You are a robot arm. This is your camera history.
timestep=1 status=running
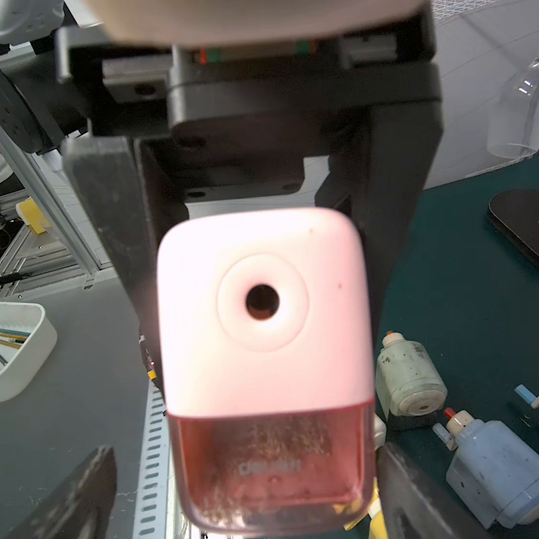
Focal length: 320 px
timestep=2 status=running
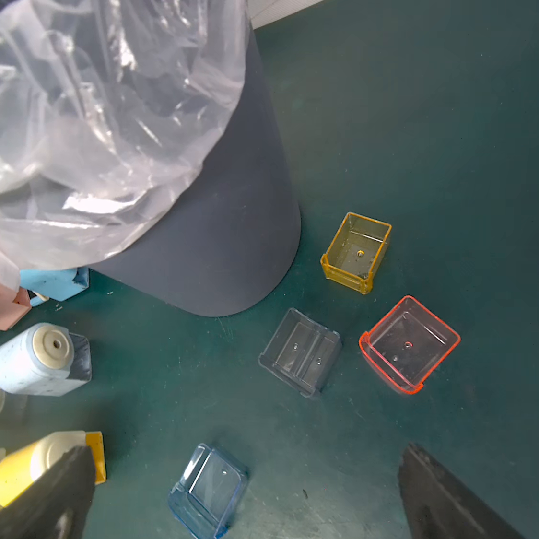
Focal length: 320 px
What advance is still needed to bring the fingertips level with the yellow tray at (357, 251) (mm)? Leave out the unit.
236

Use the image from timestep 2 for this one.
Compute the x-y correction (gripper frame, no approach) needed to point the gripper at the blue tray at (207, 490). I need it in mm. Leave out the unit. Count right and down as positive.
[-34, 213]

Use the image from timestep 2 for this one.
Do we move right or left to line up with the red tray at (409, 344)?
right

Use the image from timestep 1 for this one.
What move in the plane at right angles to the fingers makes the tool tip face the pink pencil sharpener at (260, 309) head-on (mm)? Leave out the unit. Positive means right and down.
[4, -47]

